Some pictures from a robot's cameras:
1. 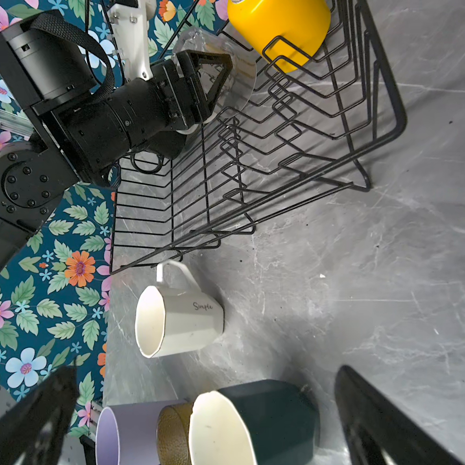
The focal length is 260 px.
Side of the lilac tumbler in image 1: left.
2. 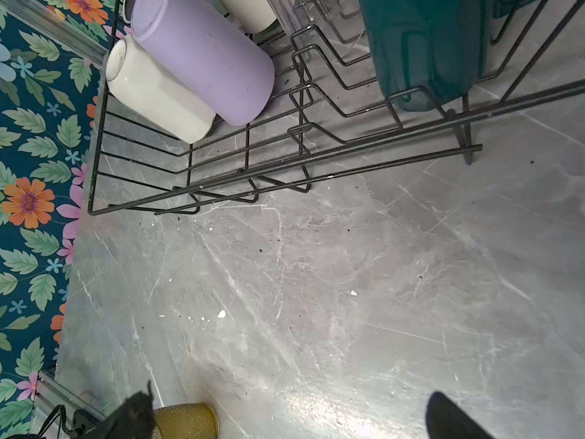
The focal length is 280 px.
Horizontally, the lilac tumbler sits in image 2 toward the left.
